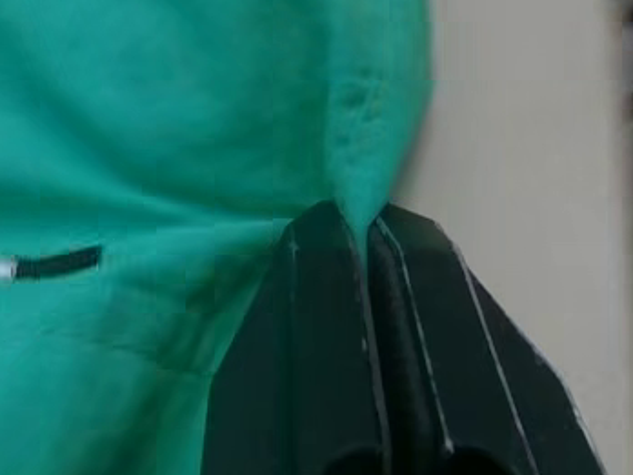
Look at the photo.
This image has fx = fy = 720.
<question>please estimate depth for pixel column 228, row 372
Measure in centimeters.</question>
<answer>6.8 centimeters.</answer>
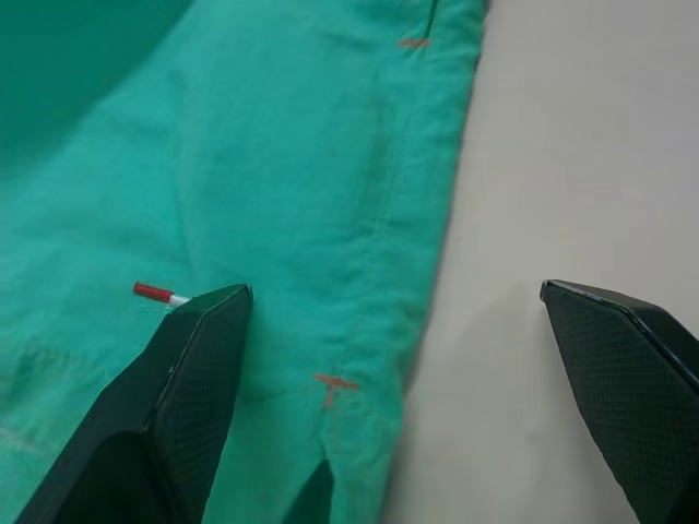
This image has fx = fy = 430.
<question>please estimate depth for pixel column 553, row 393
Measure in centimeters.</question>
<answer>10.0 centimeters.</answer>
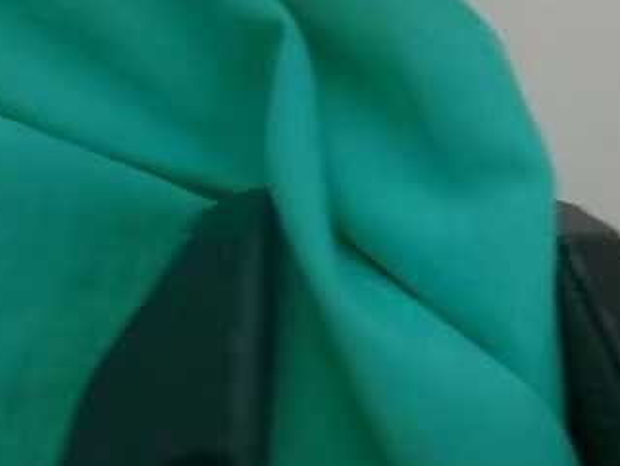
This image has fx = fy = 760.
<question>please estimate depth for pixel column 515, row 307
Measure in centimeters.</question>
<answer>7.3 centimeters.</answer>
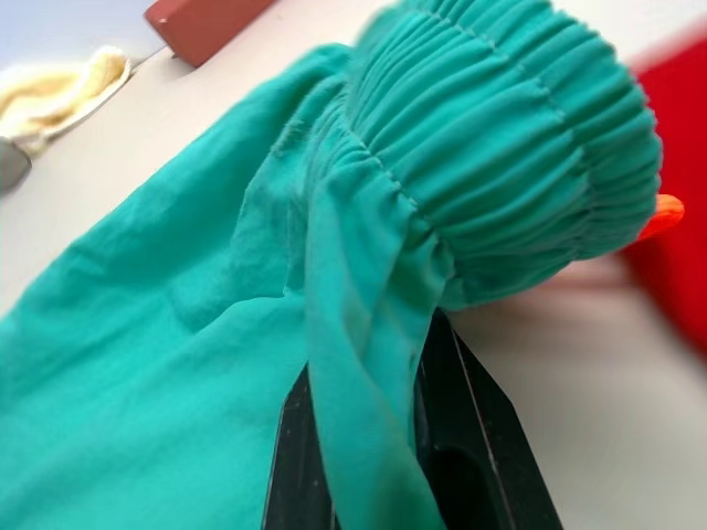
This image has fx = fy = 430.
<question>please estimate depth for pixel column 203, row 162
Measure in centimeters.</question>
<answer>12.6 centimeters.</answer>
